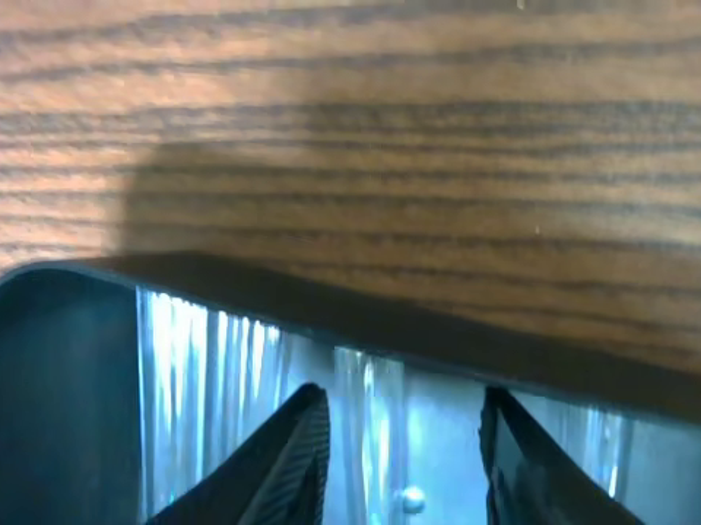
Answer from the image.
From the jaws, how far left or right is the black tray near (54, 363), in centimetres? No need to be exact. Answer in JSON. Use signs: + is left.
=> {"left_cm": 8}
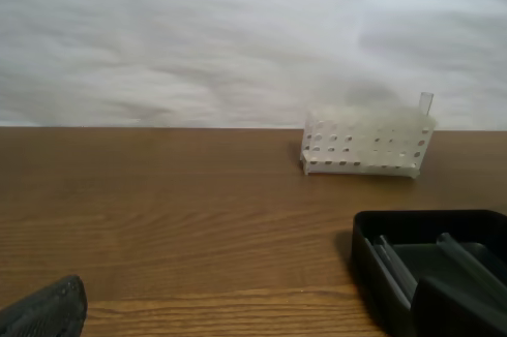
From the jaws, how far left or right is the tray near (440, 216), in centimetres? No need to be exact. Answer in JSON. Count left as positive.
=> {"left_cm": -21}
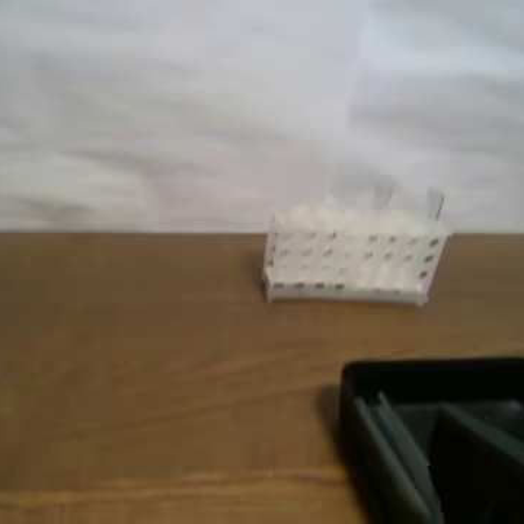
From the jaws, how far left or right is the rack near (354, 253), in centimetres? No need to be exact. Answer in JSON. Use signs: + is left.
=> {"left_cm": -16}
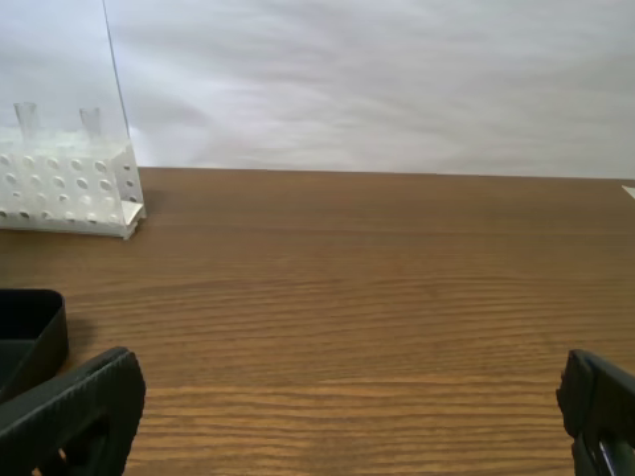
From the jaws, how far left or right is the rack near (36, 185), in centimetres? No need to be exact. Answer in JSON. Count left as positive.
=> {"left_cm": 32}
